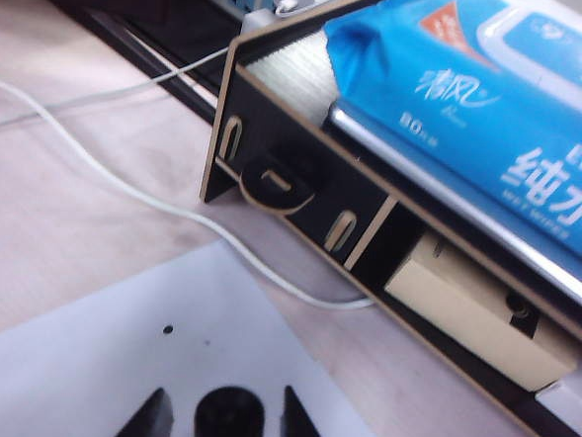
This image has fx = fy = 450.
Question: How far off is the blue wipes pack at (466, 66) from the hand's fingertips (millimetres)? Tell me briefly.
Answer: Roughly 148 mm.

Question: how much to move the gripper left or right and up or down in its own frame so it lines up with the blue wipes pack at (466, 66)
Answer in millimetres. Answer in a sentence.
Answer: Go 81 mm right and 41 mm up.

